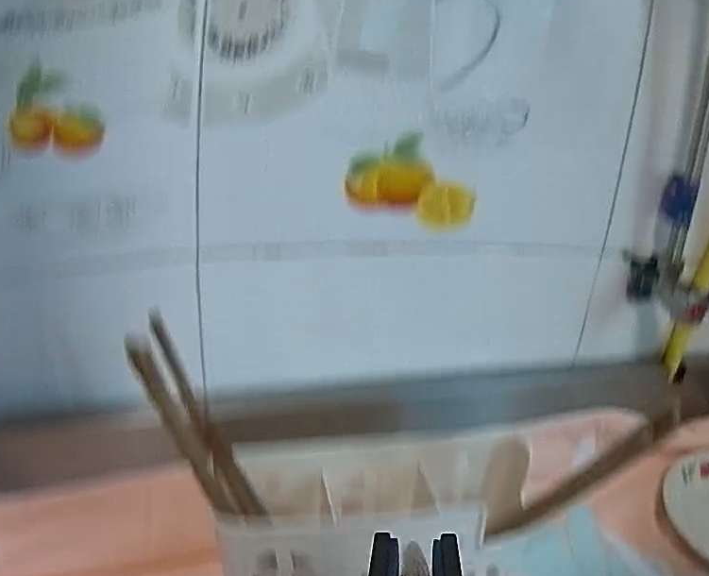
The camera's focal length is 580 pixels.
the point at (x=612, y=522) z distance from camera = 46.7 cm
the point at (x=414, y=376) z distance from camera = 47.1 cm
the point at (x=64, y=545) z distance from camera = 37.3 cm
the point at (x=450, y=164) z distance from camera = 40.9 cm
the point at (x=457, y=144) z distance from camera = 40.4 cm
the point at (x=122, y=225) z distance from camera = 36.4 cm
